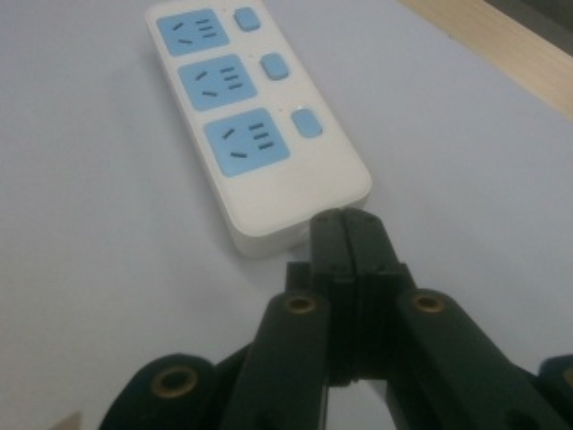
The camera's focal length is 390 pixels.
range to the spot at pixel (153, 309):
183mm.
measured depth of the spot at pixel (181, 20):
231mm.
the spot at pixel (217, 291) distance from viewpoint:
188mm.
the spot at pixel (102, 353) depth value:
174mm.
camera-nearest of the spot at pixel (337, 76) and the spot at pixel (178, 326):
The spot at pixel (178, 326).
the spot at pixel (459, 138) distance from viewpoint:
240mm.
direct distance the spot at pixel (337, 76)–the spot at pixel (102, 353):
209mm.
distance between the spot at pixel (459, 138) and the spot at pixel (181, 20):
183mm.
